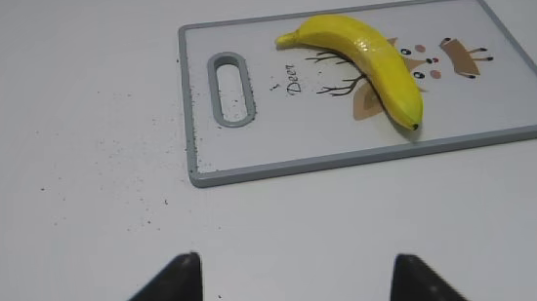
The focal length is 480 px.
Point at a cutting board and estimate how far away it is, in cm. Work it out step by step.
Pixel: (270, 113)
Opposite edges: (183, 107), (531, 60)
Size in pixels = sqrt((531 - 183)**2 + (107 - 60)**2) = 351 px
Physical size ~ 35.4 cm
Distance from the camera = focal length * physical size / size in pixels = 480 * 35.4 / 351 = 48.4 cm
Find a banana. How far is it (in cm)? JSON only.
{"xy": [340, 33], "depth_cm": 48.8}
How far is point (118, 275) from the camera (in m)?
0.36
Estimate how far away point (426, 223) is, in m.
0.38
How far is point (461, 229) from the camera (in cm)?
37.8
